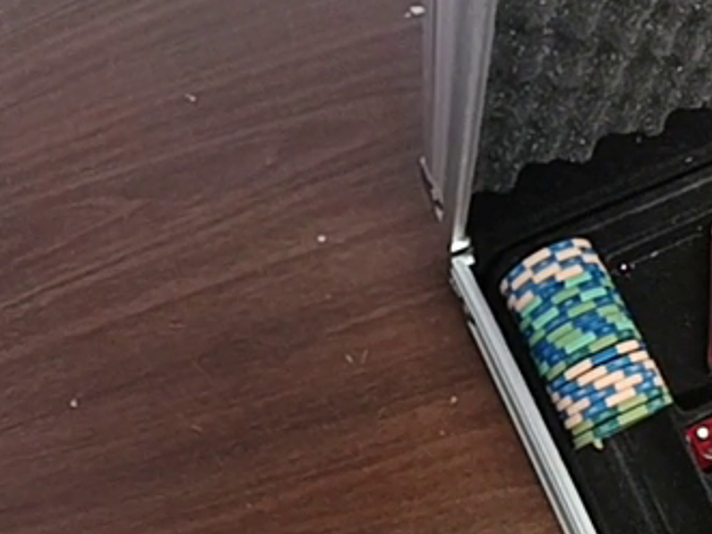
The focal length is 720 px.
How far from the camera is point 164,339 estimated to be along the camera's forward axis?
300 millimetres

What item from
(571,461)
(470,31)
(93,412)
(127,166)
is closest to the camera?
(470,31)

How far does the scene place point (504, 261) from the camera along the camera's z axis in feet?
0.849

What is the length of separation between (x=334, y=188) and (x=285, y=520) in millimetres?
145

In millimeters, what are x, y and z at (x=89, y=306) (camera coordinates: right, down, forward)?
(-120, 18, 312)

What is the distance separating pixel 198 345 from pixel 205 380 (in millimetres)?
16

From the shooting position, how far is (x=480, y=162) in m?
0.242

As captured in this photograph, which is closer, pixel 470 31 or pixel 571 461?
pixel 470 31

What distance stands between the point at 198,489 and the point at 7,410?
10.0 cm

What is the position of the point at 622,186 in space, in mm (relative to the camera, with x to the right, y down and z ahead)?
(102, -31, 262)

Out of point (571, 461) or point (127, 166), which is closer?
point (571, 461)

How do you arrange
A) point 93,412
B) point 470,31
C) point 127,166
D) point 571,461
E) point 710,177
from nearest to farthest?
1. point 470,31
2. point 571,461
3. point 710,177
4. point 93,412
5. point 127,166

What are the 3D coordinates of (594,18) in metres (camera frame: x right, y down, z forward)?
(0.065, -0.067, 0.181)

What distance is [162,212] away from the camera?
1.076 feet

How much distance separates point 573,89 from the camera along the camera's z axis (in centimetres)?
21.7

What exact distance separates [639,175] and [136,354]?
0.219 m

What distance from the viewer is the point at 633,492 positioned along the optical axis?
243 mm

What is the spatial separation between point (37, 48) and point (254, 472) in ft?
0.930

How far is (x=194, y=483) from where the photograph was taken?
0.894 feet

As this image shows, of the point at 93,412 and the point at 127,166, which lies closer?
the point at 93,412

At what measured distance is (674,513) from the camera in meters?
0.235

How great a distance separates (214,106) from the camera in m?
0.351

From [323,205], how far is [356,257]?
1.18 inches
